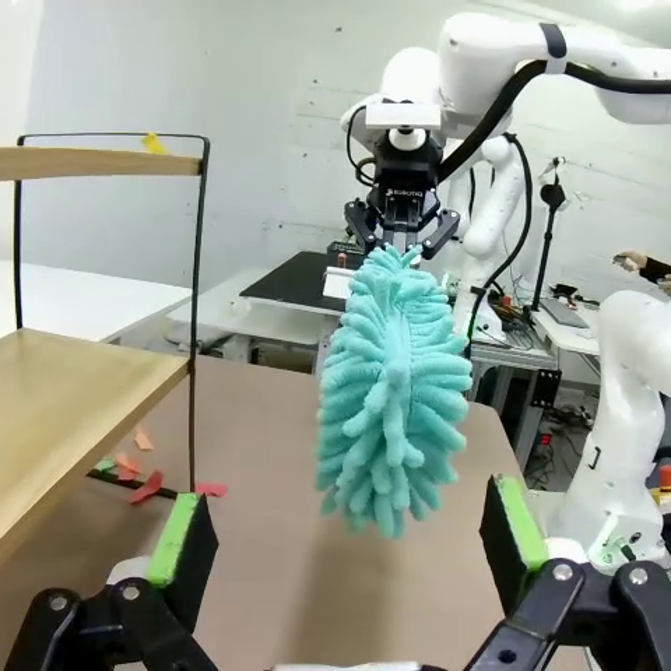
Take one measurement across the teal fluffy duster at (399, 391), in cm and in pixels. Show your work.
Physical span ≈ 5.8 cm
Opposite edges: (322, 384), (462, 397)
Span in the image = √((462 − 322)² + (397 − 384)²) = 141 px
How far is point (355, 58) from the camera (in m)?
2.998
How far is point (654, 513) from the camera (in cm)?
62.3
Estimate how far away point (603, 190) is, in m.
3.029
